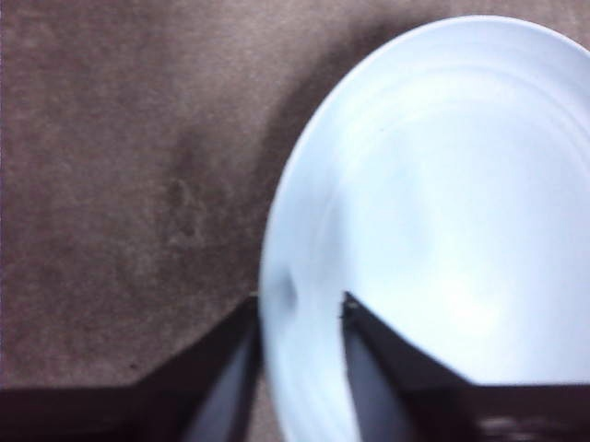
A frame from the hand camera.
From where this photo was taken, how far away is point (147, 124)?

~5.5 inches

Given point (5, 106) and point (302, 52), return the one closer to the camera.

point (5, 106)

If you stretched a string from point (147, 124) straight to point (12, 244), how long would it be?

~2.1 inches

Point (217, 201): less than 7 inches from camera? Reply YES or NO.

YES

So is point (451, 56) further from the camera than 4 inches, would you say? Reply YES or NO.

YES

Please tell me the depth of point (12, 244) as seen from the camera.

~4.9 inches

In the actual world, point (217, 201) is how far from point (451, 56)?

~4.1 inches

